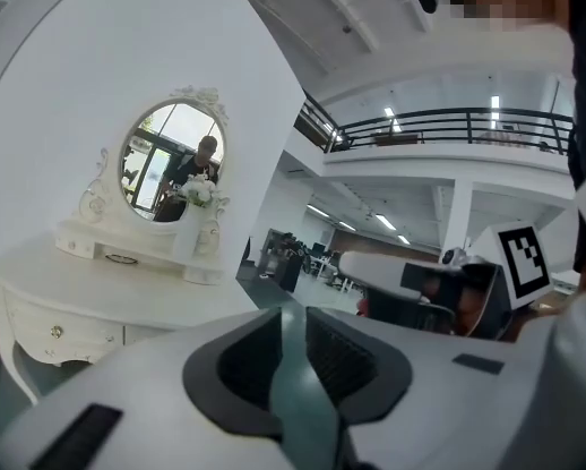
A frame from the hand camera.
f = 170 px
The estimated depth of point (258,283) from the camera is 329 centimeters.
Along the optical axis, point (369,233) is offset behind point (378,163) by 375 centimeters.
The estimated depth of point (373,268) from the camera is 13 centimeters.
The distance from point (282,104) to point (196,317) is 109 centimeters.
